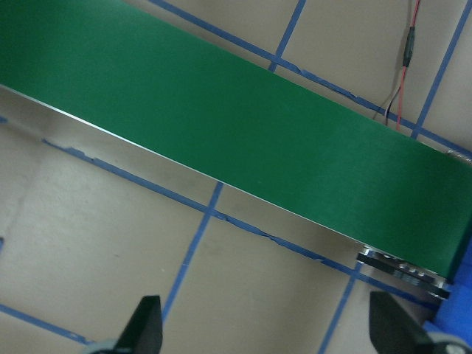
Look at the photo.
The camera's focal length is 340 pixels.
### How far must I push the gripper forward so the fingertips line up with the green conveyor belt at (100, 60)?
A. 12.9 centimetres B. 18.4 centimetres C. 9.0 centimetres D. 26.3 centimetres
D. 26.3 centimetres

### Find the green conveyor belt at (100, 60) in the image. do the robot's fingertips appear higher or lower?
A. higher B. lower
B. lower

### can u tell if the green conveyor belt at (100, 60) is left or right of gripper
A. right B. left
B. left

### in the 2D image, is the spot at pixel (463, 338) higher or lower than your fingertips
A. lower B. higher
A. lower

